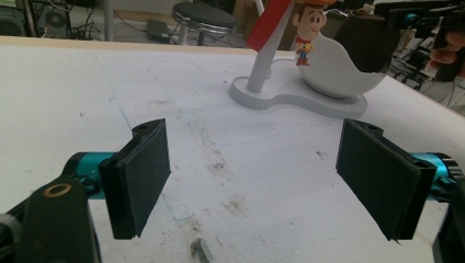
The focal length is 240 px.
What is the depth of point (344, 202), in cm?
21.1
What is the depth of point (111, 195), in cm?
6.7
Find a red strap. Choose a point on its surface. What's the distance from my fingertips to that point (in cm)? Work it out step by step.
Where the fingertips would meet: at (252, 147), depth ≈ 11.4 cm
Red strap: at (267, 23), depth ≈ 24.4 cm
Forward = object depth - fingertip depth = 24.4 - 11.4 = 13.0 cm
Right of the fingertips ≈ 2.6 cm
Down from the fingertips ≈ -11.9 cm
Straight-line distance = √(forward² + right² + down²) = √(13.0² + 2.6² + (-11.9)²) = 17.8 cm
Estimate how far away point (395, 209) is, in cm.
7.2
